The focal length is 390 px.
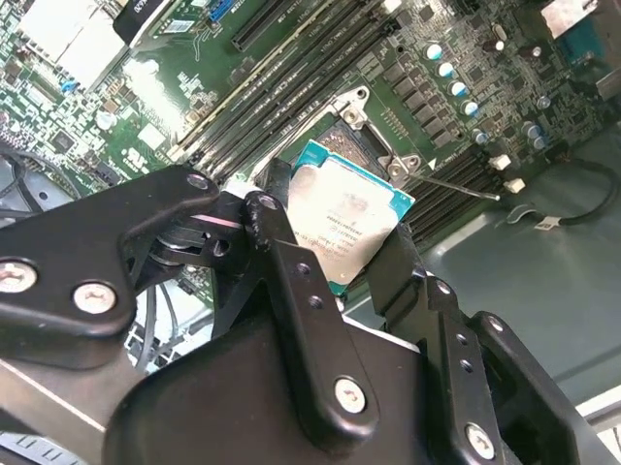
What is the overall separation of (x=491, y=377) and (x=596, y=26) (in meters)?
0.203

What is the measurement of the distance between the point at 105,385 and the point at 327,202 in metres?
0.094

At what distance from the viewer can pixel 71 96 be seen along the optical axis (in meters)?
0.232

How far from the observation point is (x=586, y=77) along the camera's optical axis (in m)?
0.216

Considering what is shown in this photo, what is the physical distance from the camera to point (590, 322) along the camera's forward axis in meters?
0.169

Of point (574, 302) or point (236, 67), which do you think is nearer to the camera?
point (574, 302)

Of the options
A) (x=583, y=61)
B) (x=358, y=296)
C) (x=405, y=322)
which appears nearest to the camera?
(x=405, y=322)

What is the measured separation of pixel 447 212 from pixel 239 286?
0.207 metres

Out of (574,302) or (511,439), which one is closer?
(511,439)

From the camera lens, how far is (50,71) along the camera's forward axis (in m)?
0.225

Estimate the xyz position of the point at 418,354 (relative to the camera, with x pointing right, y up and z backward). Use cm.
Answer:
(2.6, -3.0, -9.1)

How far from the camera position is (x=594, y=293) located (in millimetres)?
178

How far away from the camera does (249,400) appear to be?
0.061 metres

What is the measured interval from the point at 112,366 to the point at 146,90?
0.692ft

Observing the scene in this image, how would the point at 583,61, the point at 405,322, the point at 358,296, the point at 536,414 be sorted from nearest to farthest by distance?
1. the point at 536,414
2. the point at 405,322
3. the point at 583,61
4. the point at 358,296

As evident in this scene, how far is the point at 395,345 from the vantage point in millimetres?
90

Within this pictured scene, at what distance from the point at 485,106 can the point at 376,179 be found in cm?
14.5

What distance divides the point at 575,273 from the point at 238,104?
20.8 centimetres

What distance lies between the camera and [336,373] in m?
0.064

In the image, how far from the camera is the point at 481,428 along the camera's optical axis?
0.070 metres

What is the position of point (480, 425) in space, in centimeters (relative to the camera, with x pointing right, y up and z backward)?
(3.2, -3.6, -7.1)

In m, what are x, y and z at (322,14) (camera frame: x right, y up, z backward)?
(0.008, 0.120, -0.211)

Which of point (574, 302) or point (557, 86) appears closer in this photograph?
point (574, 302)
